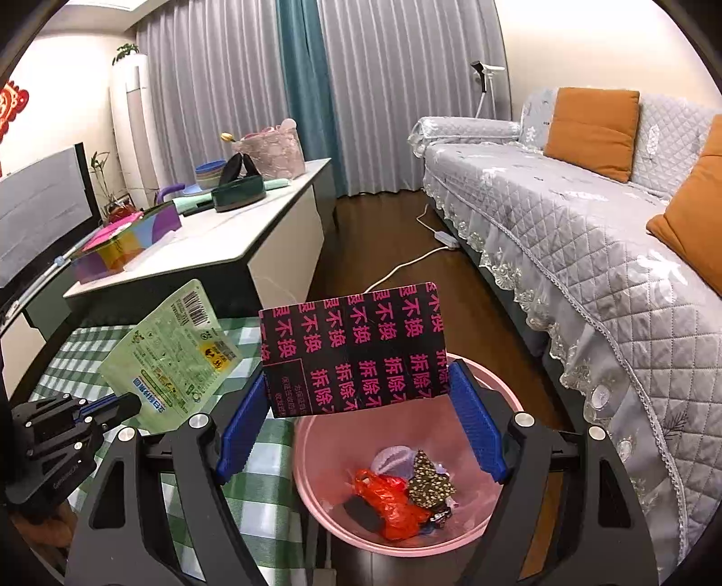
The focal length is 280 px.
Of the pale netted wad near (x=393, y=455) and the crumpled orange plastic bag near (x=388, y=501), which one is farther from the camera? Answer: the pale netted wad
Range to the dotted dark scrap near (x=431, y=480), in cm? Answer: 35.3 cm
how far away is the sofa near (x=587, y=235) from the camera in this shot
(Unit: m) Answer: 0.324 m
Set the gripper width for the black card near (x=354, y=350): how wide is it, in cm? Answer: 4.8 cm
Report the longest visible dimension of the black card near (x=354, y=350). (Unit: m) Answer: 0.075 m
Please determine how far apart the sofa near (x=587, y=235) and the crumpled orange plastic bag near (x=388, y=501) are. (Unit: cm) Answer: 50.3 cm
